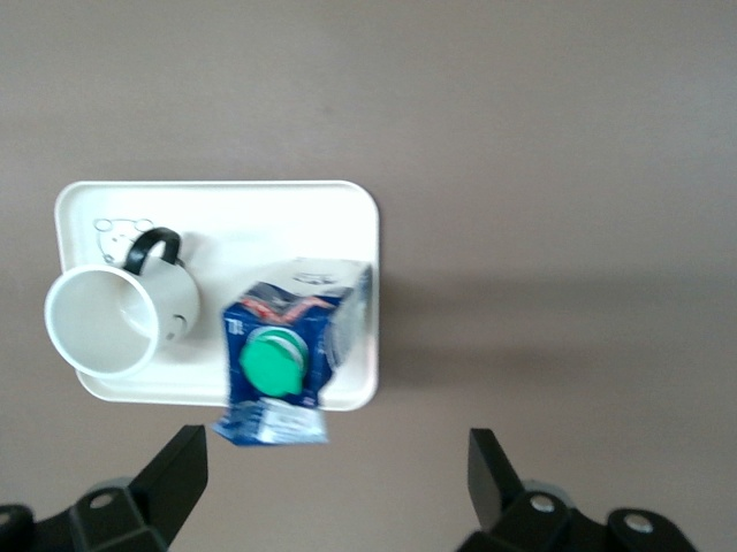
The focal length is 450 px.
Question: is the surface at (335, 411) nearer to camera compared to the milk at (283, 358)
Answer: no

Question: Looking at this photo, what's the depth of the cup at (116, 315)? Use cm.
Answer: About 42.3 centimeters.

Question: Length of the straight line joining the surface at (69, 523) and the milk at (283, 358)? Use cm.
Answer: I get 12.9 centimeters.

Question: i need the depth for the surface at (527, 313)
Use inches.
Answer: Looks like 16.2 inches.

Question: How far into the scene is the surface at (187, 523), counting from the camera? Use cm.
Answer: Its depth is about 48.2 centimeters.

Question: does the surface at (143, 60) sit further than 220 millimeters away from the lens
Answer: yes

